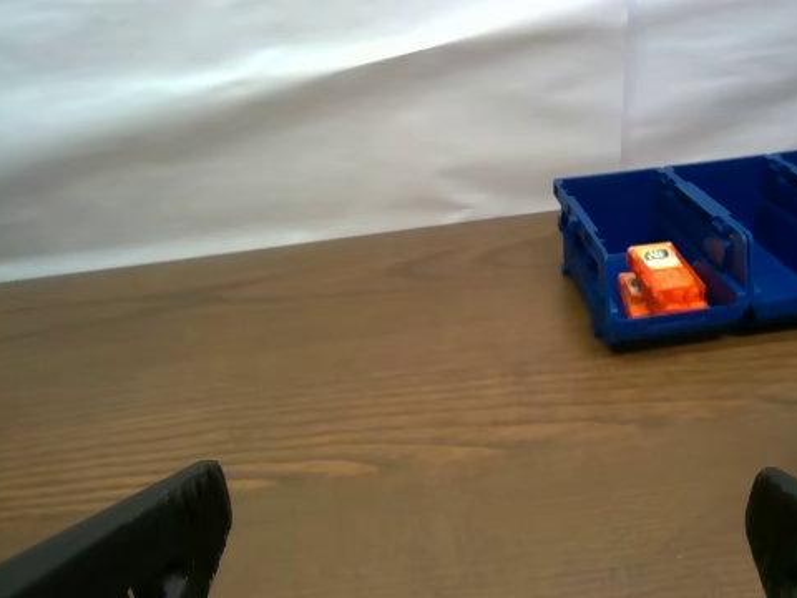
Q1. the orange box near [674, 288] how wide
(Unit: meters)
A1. About 0.038 meters

